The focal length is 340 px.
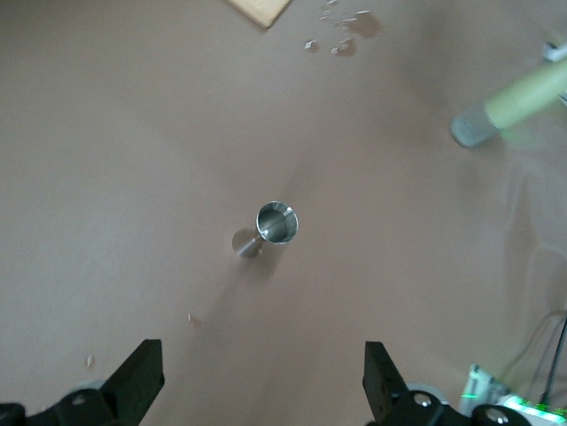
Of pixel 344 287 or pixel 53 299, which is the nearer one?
pixel 53 299

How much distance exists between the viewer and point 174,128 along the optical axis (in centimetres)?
47.8

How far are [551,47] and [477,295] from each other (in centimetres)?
89.2

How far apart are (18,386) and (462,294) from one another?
644mm

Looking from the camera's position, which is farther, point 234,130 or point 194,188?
point 234,130

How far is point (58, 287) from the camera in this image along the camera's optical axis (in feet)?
1.23

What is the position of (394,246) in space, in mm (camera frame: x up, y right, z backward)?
(-50, 183, -581)

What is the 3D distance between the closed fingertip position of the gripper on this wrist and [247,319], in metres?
0.30

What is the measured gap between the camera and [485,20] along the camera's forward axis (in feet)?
3.01

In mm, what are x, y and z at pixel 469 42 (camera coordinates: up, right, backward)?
(437, 458, -853)

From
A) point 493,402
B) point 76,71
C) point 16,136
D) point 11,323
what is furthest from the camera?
point 493,402

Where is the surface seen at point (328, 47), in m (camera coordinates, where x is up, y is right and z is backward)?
(0.318, 0.079, -0.644)

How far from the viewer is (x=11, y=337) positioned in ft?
1.14

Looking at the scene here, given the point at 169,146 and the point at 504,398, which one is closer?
the point at 169,146

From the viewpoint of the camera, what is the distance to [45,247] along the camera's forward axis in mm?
379

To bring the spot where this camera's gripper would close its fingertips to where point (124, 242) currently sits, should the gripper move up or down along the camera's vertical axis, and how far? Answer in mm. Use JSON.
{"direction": "up", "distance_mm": 31}

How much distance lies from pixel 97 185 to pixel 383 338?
454 mm

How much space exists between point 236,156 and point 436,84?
51.2 cm

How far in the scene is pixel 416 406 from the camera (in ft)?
0.33

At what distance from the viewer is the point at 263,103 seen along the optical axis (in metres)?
0.55

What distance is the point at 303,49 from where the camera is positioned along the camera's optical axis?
0.62m

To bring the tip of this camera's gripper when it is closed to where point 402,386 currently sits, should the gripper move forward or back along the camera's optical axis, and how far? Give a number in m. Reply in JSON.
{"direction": "back", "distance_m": 0.049}

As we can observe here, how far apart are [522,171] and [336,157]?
51.1 cm

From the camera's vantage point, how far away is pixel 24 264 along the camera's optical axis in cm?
36.7

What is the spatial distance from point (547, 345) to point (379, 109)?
1.857 feet

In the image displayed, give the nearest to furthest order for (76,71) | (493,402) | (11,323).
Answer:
(11,323)
(76,71)
(493,402)

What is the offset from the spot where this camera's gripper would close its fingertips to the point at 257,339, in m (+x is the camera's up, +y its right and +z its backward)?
(-0.098, -0.028, -0.282)
